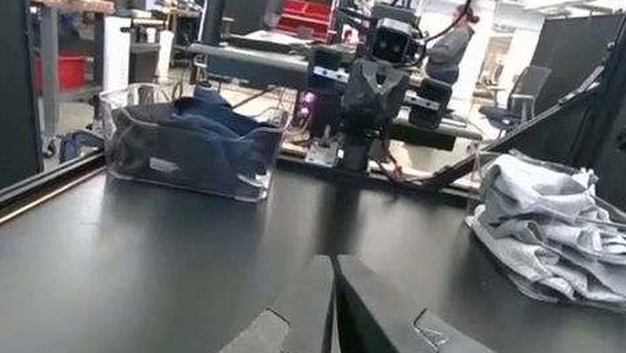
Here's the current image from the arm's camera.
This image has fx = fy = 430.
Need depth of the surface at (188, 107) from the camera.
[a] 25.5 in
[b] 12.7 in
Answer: a
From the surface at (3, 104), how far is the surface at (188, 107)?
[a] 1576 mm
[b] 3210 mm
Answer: a
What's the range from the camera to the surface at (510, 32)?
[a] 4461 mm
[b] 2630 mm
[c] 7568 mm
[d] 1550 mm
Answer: a
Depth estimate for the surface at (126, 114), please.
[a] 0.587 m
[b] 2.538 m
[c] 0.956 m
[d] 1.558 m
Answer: a
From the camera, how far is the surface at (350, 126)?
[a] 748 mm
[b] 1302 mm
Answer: a
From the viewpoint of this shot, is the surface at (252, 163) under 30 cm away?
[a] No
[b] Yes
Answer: a
